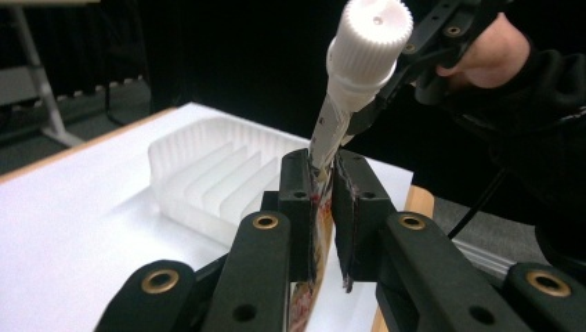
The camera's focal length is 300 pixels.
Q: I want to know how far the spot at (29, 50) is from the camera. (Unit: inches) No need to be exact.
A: It's 54in away.
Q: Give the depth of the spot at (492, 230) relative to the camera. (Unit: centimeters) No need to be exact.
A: It's 136cm away.
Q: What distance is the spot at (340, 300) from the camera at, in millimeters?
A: I'd estimate 313mm.
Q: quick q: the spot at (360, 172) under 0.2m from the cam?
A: Yes.
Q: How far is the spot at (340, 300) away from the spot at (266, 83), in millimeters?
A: About 1001mm apart.
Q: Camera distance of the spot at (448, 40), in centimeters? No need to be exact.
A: Estimated at 16cm.
